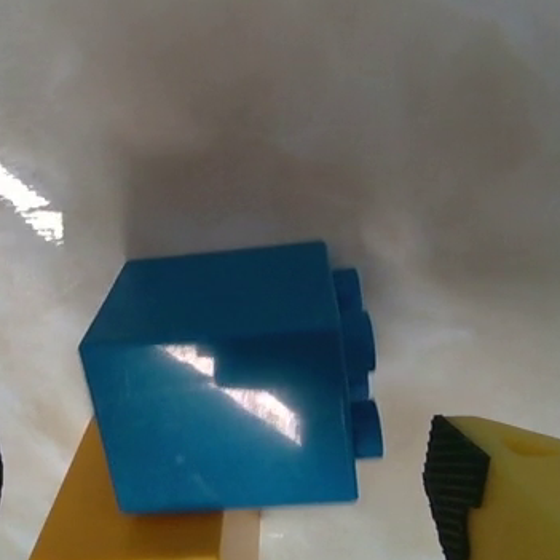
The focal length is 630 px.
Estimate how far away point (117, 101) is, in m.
0.111
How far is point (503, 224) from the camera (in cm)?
11.1
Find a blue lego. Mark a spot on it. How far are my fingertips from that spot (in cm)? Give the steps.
Where the fingertips would meet: at (215, 448), depth ≈ 9.3 cm
Blue lego: at (230, 362), depth ≈ 9.0 cm
Forward = object depth - fingertip depth = 9.0 - 9.3 = -0.3 cm
Right of the fingertips ≈ 0.2 cm
Down from the fingertips ≈ -1.4 cm
Total distance = √(forward² + right² + down²) = √((-0.3)² + 0.2² + (-1.4)²) = 1.4 cm
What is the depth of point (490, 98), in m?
0.105
